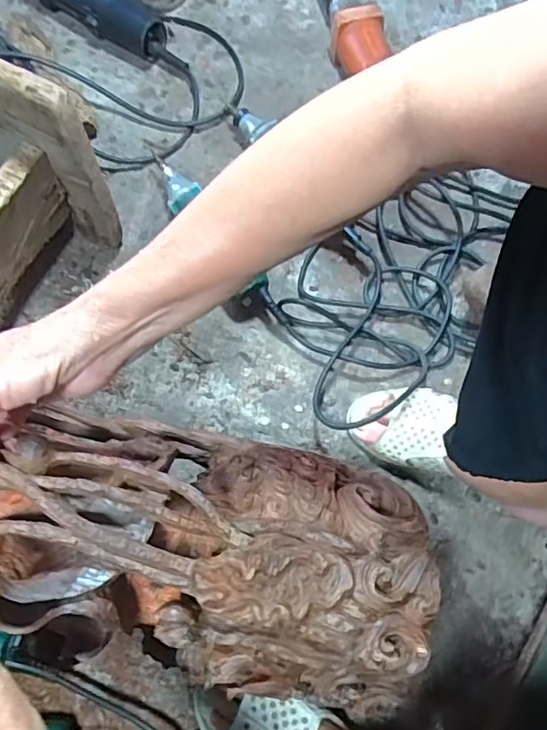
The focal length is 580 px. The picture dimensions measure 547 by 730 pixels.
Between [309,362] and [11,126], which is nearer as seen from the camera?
[11,126]

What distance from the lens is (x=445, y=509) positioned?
2.028 feet

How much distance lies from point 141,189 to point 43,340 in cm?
48.5

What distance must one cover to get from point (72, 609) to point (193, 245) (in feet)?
0.732

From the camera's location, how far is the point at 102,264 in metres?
0.727

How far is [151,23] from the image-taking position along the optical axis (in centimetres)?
79.1

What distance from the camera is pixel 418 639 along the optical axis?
383 mm

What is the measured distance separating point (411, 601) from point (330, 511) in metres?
0.082

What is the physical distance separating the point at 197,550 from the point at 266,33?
769 mm

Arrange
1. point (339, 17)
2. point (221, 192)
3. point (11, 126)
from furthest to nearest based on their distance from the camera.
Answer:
point (339, 17), point (11, 126), point (221, 192)

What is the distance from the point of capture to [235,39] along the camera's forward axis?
862 millimetres

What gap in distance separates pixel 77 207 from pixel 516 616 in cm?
64.2

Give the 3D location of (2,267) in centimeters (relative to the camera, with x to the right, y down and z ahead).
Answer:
(-27.4, -9.7, 60.0)

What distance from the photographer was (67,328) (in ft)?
1.101

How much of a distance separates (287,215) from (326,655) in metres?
0.281

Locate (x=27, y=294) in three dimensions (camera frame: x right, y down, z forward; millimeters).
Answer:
(-295, -83, 709)

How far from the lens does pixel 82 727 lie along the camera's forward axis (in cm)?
52.4

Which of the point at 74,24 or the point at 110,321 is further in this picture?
the point at 74,24

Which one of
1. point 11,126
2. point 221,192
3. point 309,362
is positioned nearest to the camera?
point 221,192

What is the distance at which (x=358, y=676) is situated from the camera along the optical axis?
1.272 ft

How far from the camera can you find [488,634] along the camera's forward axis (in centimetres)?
56.9

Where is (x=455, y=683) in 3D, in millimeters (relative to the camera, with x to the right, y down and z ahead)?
(180, 314, 552)

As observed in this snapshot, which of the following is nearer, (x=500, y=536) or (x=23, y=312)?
(x=500, y=536)
